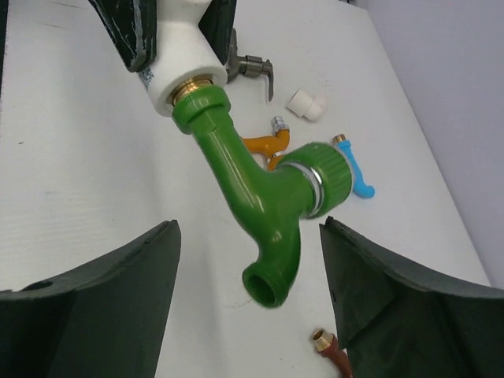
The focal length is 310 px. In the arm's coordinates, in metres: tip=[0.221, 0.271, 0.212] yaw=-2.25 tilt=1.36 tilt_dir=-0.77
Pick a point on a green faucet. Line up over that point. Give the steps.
Green faucet: at (310, 181)
Where the gripper would land: (249, 229)
Error right in the image ~ 0.018 m
Error up in the image ~ 0.017 m
Image right, in the arm's axes = (cos(yaw), sin(yaw)) = (cos(-2.25), sin(-2.25)) = (-0.628, -0.778)
Image up, in the arm's axes = (-sin(yaw), cos(yaw)) = (0.778, -0.628)
Move = error right * image right + error up * image up = 0.018 * (-0.628, -0.778) + 0.017 * (0.778, -0.628) = (0.002, -0.025) m
Goal = tip + move = (0.221, 0.271) + (0.002, -0.025) = (0.223, 0.246) m
Distance to move = sqrt(0.002**2 + (-0.025)**2) = 0.025 m
Lined up already (within 0.02 m)? 0.025 >= 0.02, so no
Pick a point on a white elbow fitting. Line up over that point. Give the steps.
White elbow fitting: at (186, 57)
Where the gripper would land: (249, 229)
Error right in the image ~ -0.046 m
Error up in the image ~ 0.057 m
Image right, in the arm's axes = (cos(yaw), sin(yaw)) = (cos(-2.25), sin(-2.25)) = (-0.628, -0.778)
Image up, in the arm's axes = (-sin(yaw), cos(yaw)) = (0.778, -0.628)
Move = error right * image right + error up * image up = -0.046 * (-0.628, -0.778) + 0.057 * (0.778, -0.628) = (0.073, 0.000) m
Goal = tip + move = (0.221, 0.271) + (0.073, 0.000) = (0.294, 0.271) m
Distance to move = sqrt(0.073**2 + 0.000**2) = 0.073 m
Lined up already (within 0.02 m)? 0.073 >= 0.02, so no
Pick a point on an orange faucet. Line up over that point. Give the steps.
Orange faucet: at (270, 145)
Where the gripper would land: (249, 229)
Error right in the image ~ 0.105 m
Error up in the image ~ 0.190 m
Image right, in the arm's axes = (cos(yaw), sin(yaw)) = (cos(-2.25), sin(-2.25)) = (-0.628, -0.778)
Image up, in the arm's axes = (-sin(yaw), cos(yaw)) = (0.778, -0.628)
Move = error right * image right + error up * image up = 0.105 * (-0.628, -0.778) + 0.190 * (0.778, -0.628) = (0.082, -0.201) m
Goal = tip + move = (0.221, 0.271) + (0.082, -0.201) = (0.303, 0.070) m
Distance to move = sqrt(0.082**2 + (-0.201)**2) = 0.217 m
Lined up already (within 0.02 m)? 0.217 >= 0.02, so no
